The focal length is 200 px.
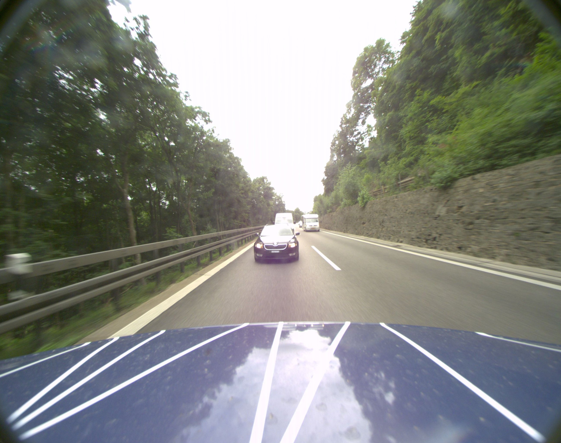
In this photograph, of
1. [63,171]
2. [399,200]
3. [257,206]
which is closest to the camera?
[63,171]

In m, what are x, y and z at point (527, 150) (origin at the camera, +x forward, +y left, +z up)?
(7.09, -8.87, 2.62)

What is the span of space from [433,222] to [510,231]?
10.5 feet

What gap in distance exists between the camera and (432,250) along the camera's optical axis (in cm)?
887

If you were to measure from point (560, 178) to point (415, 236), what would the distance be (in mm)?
5309

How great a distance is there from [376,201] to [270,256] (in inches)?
474

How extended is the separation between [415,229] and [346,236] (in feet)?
30.3

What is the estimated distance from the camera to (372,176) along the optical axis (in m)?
28.9

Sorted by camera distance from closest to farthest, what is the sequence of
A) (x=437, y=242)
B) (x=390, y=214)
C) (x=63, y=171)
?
(x=437, y=242) < (x=63, y=171) < (x=390, y=214)

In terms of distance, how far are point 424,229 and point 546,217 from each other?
4.35 metres

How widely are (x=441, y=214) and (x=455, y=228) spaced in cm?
109

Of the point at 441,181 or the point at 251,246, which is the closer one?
the point at 441,181

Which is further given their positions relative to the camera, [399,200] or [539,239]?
[399,200]

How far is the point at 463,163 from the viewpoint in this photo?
28.2 ft

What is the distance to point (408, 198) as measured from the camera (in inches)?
453

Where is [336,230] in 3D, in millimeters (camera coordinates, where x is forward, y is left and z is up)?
(26317, -7277, -851)

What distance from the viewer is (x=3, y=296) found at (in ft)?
7.68

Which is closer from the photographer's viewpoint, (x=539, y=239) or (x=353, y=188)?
(x=539, y=239)

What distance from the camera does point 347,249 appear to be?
1095 cm

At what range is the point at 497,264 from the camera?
6119 mm

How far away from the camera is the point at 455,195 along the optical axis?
827cm

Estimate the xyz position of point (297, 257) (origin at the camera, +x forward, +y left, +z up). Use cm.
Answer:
(906, -71, -155)

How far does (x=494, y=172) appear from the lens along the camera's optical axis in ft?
24.0
